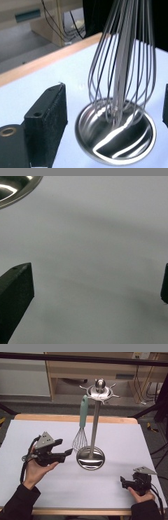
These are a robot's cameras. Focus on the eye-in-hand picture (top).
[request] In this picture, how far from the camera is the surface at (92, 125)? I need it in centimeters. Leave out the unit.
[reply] 32.0
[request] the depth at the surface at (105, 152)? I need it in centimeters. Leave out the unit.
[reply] 27.9
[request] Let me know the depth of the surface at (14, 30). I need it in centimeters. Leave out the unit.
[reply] 210.6
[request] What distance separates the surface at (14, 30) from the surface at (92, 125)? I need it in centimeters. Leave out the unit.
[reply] 208.6
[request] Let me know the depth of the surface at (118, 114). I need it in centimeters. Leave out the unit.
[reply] 29.5
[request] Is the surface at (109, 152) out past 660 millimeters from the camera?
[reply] no
